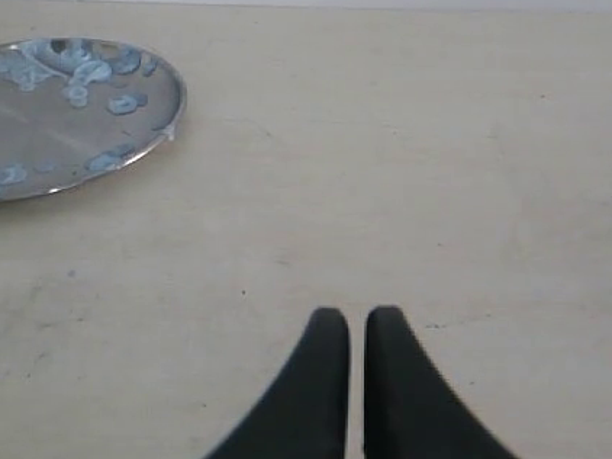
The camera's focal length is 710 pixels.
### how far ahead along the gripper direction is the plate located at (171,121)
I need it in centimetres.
34.8 cm.

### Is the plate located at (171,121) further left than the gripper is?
Yes.

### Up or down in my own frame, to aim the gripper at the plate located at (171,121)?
Down.

